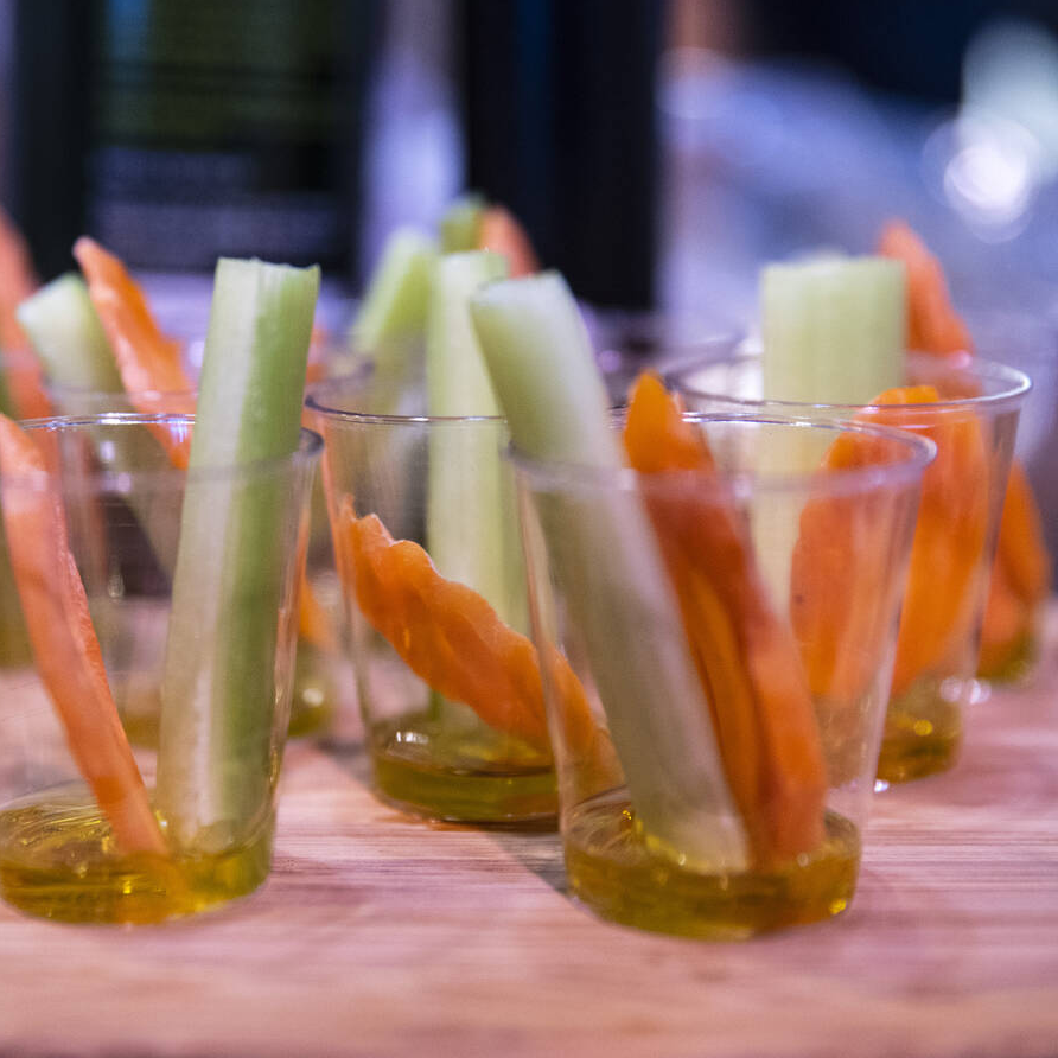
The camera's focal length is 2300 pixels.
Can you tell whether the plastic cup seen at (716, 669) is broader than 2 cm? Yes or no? yes
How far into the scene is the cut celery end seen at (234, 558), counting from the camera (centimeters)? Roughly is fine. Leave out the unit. 26
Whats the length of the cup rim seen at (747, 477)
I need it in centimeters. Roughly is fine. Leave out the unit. 4
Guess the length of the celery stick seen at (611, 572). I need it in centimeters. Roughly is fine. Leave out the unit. 7
